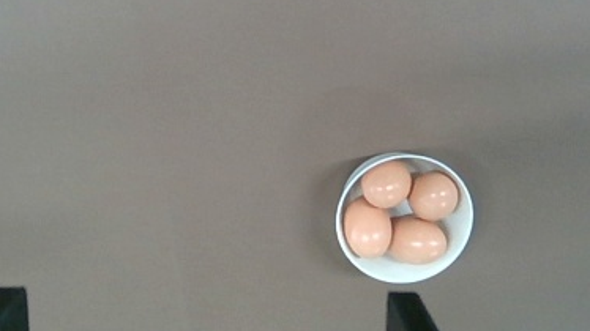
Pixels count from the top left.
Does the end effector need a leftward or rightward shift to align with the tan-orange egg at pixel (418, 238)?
Right.
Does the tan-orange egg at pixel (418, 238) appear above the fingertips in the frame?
Yes.
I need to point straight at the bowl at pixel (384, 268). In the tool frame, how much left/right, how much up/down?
Right by 5.0 inches, down by 5.7 inches.
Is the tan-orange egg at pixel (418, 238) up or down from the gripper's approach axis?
Down.
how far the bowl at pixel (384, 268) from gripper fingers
15.8 inches.
